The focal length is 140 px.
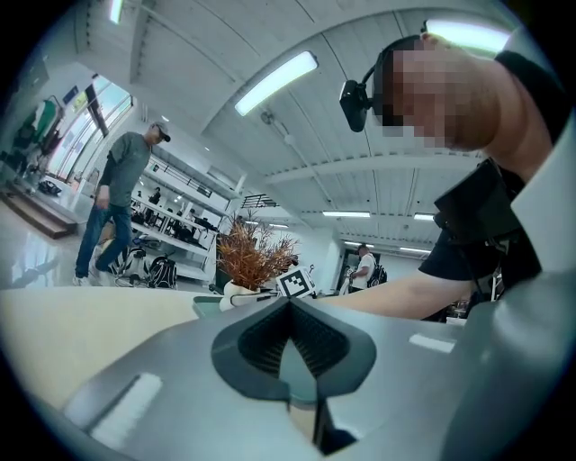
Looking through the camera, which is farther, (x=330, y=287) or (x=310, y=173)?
(x=330, y=287)

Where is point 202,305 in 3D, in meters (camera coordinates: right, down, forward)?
(-0.213, 0.192, 0.284)

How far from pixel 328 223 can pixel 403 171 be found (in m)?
3.083

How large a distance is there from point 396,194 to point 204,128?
413.6cm

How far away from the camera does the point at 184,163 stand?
1.795 meters

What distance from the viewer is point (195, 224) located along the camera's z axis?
2.037 m

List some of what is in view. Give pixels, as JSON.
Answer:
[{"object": "plant", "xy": [252, 256]}]

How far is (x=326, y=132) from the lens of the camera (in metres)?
1.805

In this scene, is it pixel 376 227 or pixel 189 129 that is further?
pixel 376 227

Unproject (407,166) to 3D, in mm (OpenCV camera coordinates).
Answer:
(1827, -968, 1557)

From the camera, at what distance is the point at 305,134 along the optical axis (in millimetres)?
1960

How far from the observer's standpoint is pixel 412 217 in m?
2.766

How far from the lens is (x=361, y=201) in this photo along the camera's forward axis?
3.156 m

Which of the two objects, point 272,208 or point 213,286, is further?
point 272,208

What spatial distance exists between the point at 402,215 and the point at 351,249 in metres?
2.571

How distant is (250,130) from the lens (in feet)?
6.981

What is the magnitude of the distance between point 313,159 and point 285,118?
3.126ft

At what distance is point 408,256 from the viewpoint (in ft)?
14.304
